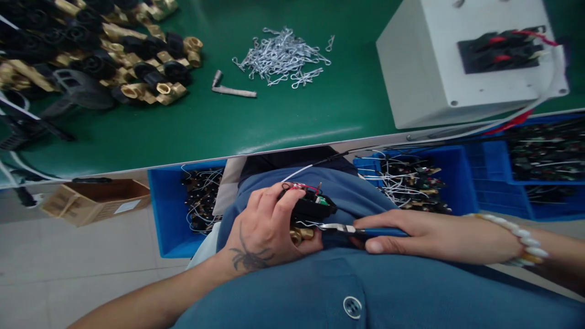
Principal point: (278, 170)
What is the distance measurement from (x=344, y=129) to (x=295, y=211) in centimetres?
18.1

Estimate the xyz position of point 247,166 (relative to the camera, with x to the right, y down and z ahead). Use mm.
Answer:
(-88, -14, 409)

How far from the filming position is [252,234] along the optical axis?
14.8 cm

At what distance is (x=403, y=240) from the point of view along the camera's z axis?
0.13 metres

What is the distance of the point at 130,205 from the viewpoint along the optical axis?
814 mm

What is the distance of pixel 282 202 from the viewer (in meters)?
0.14

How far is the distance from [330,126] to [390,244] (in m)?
0.21

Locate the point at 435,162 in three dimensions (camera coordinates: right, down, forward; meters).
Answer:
(0.789, -0.052, 0.728)

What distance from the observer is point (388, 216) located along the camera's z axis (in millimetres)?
156

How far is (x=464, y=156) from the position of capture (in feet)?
2.30

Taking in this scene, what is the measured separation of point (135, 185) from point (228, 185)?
3.542ft

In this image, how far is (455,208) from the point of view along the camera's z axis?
0.76 meters

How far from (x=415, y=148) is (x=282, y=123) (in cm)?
74.6

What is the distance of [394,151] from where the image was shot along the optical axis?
695 mm

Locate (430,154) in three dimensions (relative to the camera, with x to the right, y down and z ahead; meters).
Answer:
(0.780, -0.108, 0.738)

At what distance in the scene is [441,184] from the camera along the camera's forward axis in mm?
672

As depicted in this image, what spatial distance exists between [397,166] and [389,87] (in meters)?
0.72
